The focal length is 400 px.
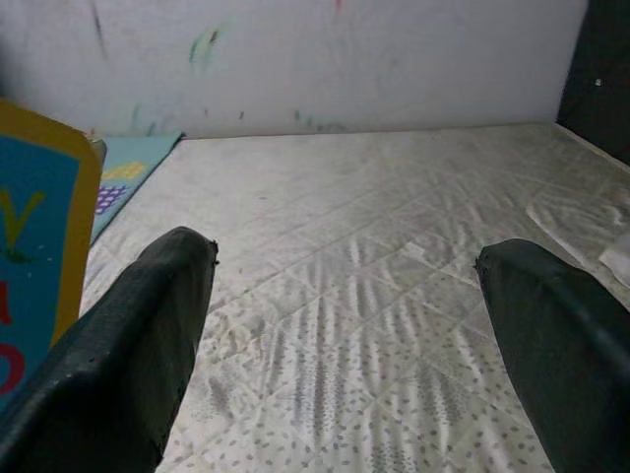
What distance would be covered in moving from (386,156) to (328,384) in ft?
2.46

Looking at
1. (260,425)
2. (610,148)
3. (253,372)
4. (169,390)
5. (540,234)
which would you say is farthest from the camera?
(610,148)

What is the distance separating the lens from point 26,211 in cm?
19.0

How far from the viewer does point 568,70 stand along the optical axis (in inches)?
46.72

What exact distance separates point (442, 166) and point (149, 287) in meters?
1.06

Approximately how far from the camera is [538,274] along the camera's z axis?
0.262 ft

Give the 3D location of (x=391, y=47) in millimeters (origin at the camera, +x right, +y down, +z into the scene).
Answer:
(230, -544, 1185)

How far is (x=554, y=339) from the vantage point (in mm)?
73

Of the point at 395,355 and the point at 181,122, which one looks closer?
the point at 395,355

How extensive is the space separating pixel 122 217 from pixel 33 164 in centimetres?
78.0

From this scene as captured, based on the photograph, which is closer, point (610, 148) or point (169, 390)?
point (169, 390)

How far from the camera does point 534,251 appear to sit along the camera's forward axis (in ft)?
0.29

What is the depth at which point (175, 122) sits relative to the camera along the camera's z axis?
1326 millimetres

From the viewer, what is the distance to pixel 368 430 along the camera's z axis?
0.46m

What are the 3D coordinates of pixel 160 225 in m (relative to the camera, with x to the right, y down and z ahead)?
(-0.332, -0.016, 0.876)

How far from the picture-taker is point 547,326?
2.96 inches

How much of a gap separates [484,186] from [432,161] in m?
0.18

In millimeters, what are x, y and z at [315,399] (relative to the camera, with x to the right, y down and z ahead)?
(3, 207, 500)

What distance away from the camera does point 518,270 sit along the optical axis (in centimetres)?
8.6

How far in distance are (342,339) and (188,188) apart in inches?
24.52

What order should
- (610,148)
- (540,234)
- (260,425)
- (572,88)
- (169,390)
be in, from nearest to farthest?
(169,390) < (260,425) < (540,234) < (610,148) < (572,88)

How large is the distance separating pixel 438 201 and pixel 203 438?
66.8 cm

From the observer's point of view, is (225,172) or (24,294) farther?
(225,172)
